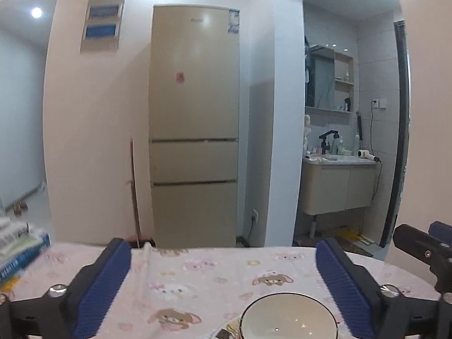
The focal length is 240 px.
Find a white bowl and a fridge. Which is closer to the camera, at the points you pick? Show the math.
White bowl: pixel (288, 330), depth: about 25.5 cm
Fridge: pixel (194, 72), depth: about 128.4 cm
Depths: 25.5 < 128.4
Closer: white bowl
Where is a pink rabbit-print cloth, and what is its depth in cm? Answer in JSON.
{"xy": [176, 296], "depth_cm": 44.2}
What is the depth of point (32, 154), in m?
2.895
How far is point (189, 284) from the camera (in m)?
0.489
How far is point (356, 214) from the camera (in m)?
2.277
